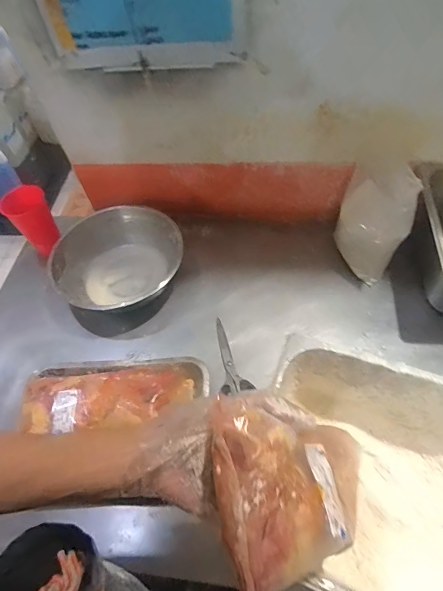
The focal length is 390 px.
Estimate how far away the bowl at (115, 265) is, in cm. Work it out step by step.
Endpoints: (49, 257), (183, 256)
Actual size ≈ 26.6 cm
Size in pixels = sqrt((183 - 49)^2 + (257 - 256)^2) = 134 px
Distance = focal length * actual size / size in pixels = 390 * 26.6 / 134 = 77.4 cm
